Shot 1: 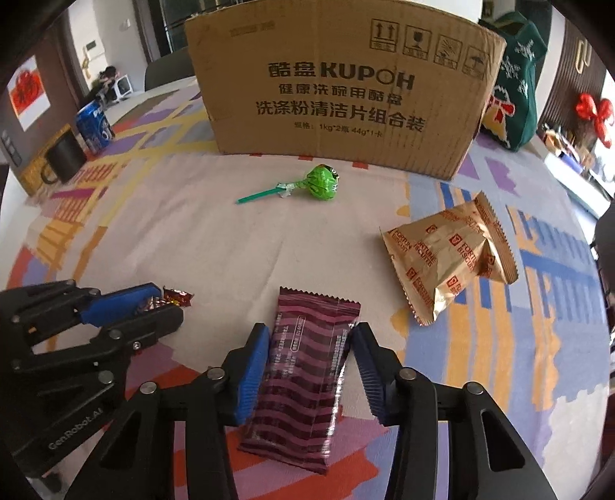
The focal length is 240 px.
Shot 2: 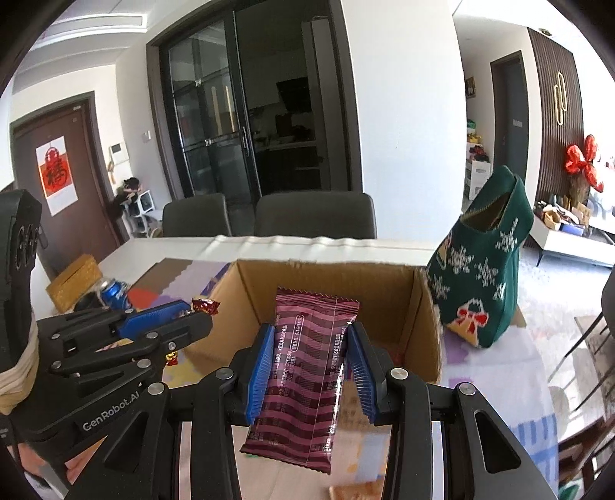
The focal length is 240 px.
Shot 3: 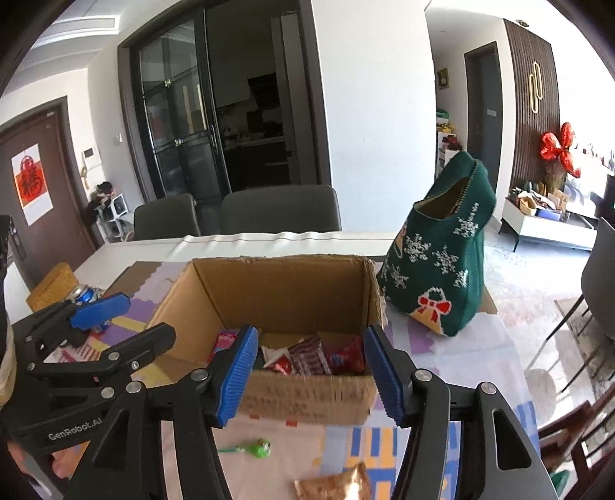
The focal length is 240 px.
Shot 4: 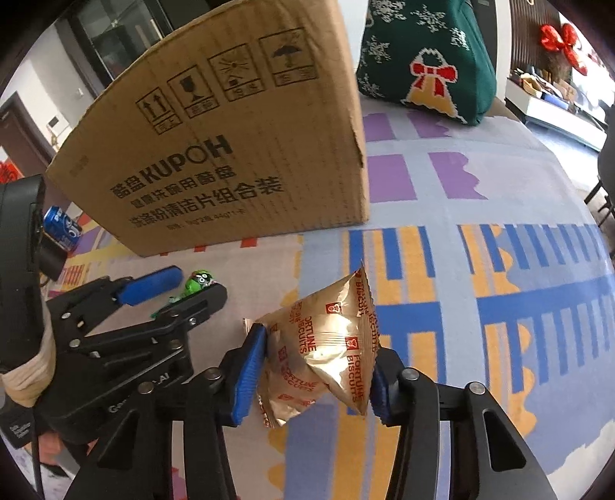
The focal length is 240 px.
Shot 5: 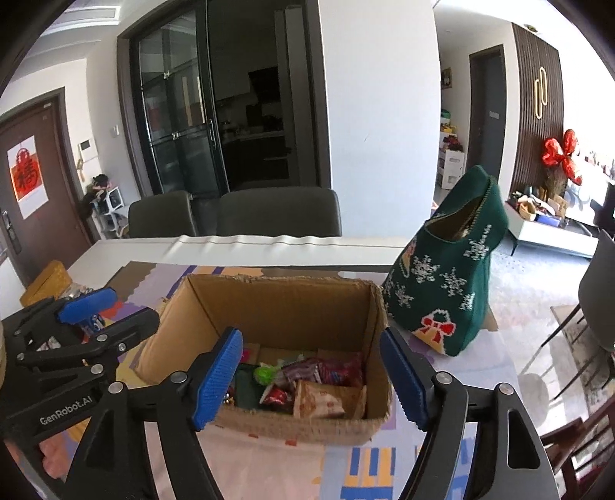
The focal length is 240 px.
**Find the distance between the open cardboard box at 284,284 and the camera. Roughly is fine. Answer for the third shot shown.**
Approx. 29 cm

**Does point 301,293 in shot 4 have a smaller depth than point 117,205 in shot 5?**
Yes

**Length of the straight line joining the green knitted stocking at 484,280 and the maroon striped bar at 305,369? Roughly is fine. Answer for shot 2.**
Approx. 28 cm

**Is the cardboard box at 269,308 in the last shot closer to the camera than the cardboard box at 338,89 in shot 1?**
No

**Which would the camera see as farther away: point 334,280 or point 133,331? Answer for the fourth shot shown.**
Point 334,280

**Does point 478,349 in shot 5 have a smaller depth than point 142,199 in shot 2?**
Yes

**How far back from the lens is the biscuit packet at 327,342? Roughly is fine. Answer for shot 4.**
Approx. 9 cm

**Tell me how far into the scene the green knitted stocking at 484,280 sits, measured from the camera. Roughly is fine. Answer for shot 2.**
Approx. 25 cm

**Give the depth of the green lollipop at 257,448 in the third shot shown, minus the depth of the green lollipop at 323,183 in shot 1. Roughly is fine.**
4 cm

